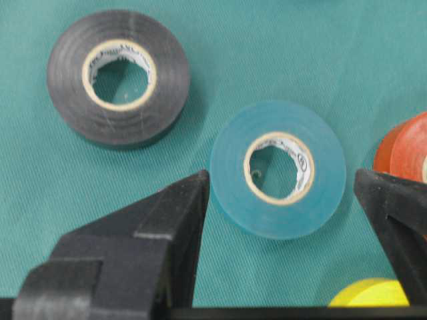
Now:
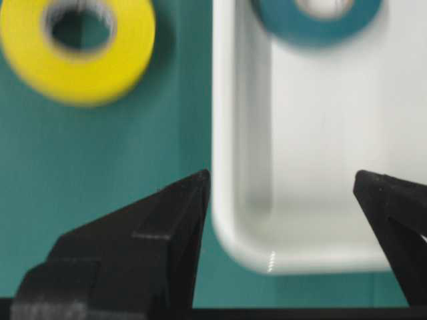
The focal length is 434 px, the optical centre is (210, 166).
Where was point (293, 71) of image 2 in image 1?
out of view
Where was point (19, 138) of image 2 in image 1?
out of view
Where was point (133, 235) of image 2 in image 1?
on the gripper
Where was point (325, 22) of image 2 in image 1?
out of view
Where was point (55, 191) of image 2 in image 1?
out of view
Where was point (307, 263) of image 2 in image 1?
out of view
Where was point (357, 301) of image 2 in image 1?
out of view
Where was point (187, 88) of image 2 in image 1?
out of view
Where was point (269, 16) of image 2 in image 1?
out of view
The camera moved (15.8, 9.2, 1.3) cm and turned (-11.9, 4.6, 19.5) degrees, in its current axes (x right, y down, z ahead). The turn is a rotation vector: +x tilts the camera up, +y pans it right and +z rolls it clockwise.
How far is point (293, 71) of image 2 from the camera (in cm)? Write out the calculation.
Match in image 1: out of view, so can't triangulate
Estimated depth: about 25.2 cm
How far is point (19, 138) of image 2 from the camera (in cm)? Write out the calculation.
Match in image 1: out of view, so can't triangulate
Estimated depth: about 22.9 cm
